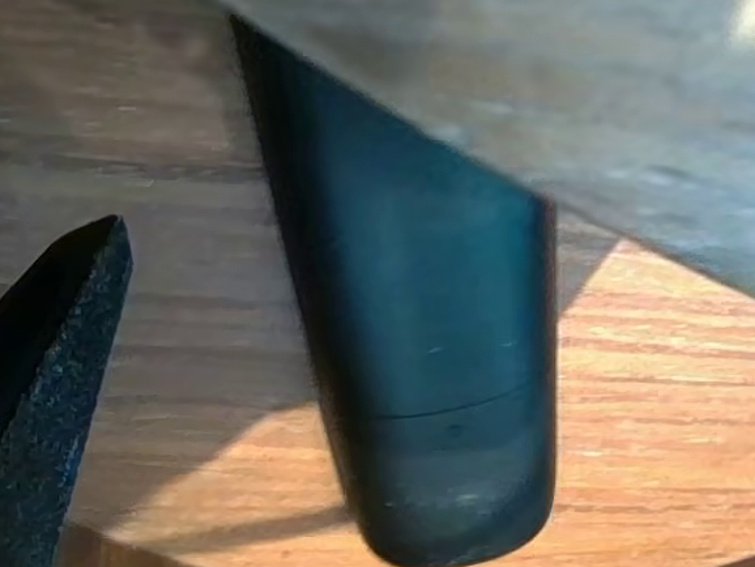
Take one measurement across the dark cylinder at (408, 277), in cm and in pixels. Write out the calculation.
Actual span ≈ 4.6 cm
Edges: (298, 304), (556, 242)
Span in pixels = √((556 − 298)² + (304 − 242)²) = 265 px
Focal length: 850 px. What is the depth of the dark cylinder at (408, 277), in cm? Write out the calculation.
Distance = focal length × actual span ÷ span in pixels = 850 × 4.6 ÷ 265 = 14.8 cm
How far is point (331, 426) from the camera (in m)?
0.17
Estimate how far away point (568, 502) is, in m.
0.21
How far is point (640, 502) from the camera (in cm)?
21.6
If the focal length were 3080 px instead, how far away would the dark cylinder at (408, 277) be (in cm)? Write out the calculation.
Distance = focal length × actual span ÷ span in pixels = 3080 × 4.6 ÷ 265 = 53.5 cm
